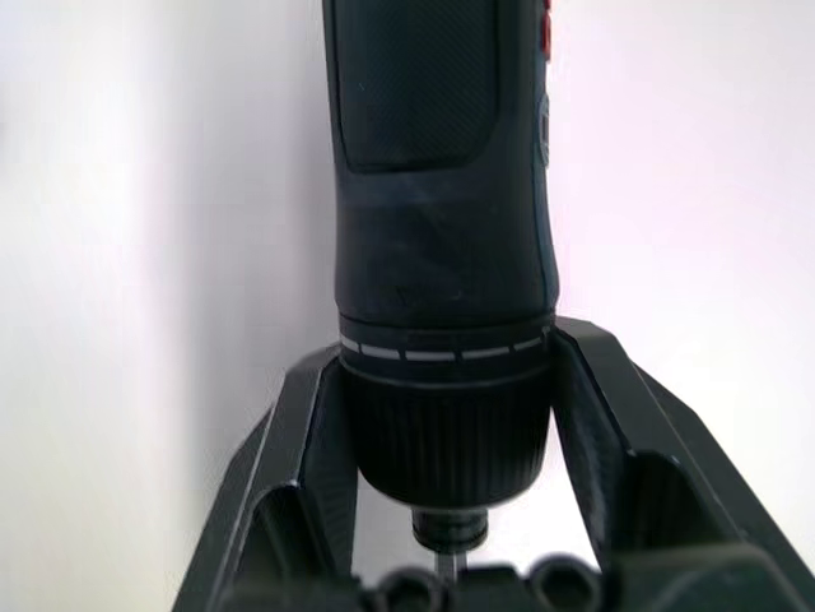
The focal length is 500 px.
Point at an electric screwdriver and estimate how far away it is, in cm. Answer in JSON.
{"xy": [446, 287], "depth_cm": 7.2}
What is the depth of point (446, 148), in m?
0.071
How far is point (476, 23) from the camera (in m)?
0.068
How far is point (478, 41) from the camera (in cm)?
6.8
